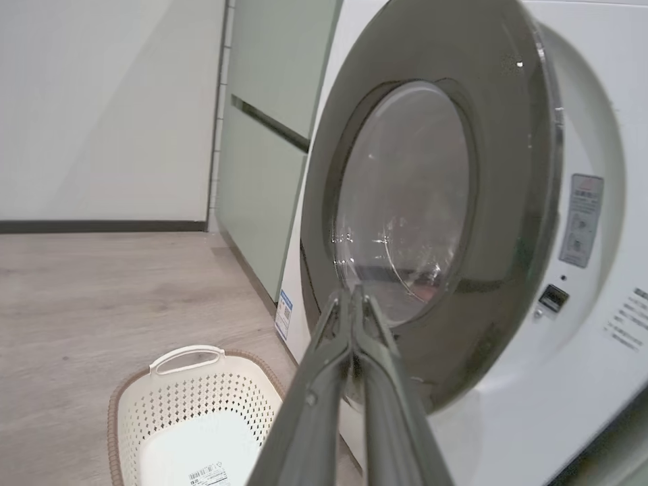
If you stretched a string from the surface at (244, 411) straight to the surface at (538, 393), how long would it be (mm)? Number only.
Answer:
492
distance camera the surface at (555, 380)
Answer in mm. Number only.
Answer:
293
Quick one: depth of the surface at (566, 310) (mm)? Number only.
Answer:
295
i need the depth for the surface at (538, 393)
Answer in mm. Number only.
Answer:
306
